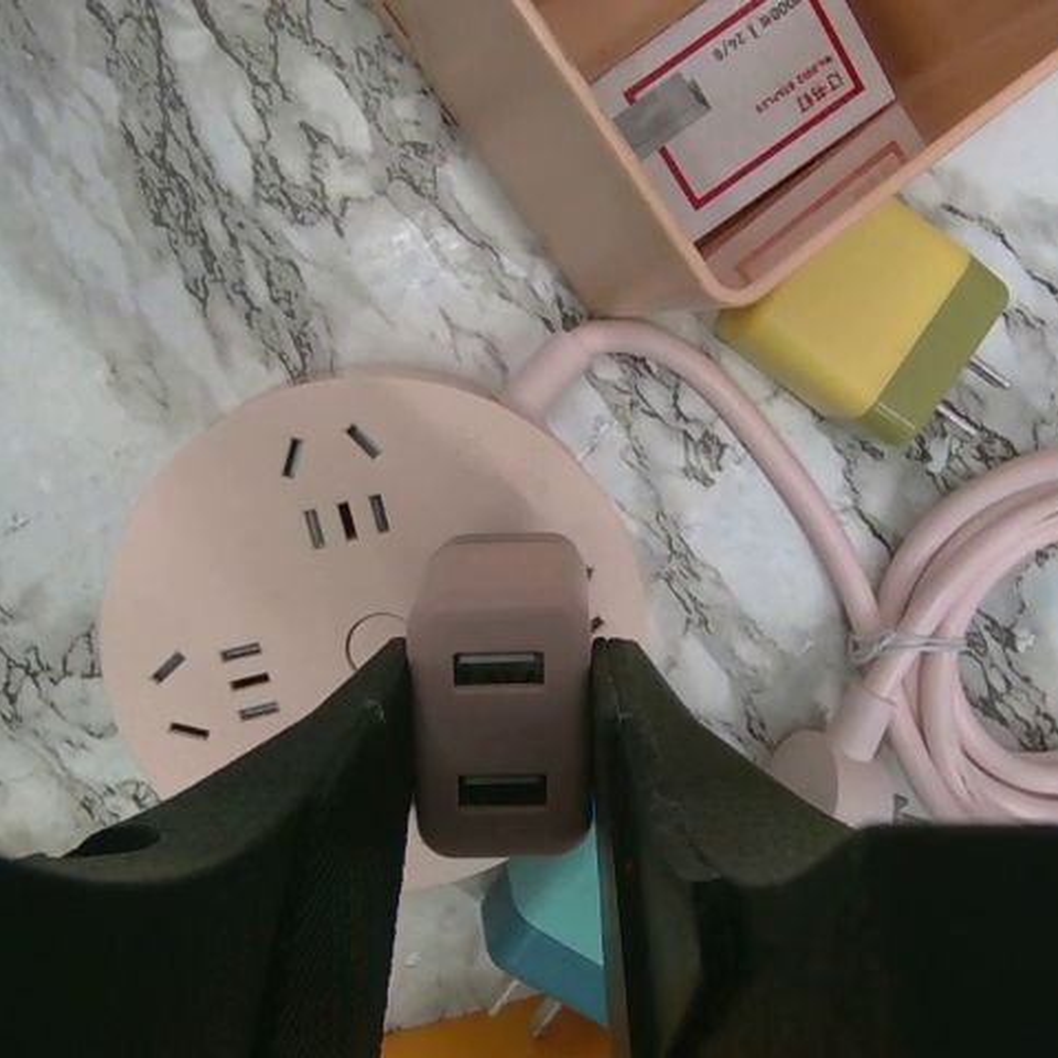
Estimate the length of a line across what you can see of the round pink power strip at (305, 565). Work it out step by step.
True size ≈ 9.8 cm
Edges: (100, 633), (584, 475)
Size in pixels = √((584 − 100)² + (633 − 475)²) = 509 px
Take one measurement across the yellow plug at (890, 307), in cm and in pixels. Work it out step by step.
True size ≈ 4.2 cm
Edges: (816, 407), (944, 236)
Size in pixels = √((944 − 816)² + (407 − 236)²) = 214 px
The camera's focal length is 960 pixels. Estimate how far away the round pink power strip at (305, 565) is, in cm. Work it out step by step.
Depth = focal length × true size / size in pixels = 960 × 9.8 / 509 = 18.5 cm
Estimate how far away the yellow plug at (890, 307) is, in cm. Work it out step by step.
Depth = focal length × true size / size in pixels = 960 × 4.2 / 214 = 18.8 cm
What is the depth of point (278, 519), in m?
0.181
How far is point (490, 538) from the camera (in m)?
0.169
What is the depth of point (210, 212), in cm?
19.7
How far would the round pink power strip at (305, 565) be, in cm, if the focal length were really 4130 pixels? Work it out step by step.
Depth = focal length × true size / size in pixels = 4130 × 9.8 / 509 = 79.5 cm
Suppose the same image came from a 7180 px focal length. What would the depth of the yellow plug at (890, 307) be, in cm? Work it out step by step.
Depth = focal length × true size / size in pixels = 7180 × 4.2 / 214 = 140.9 cm
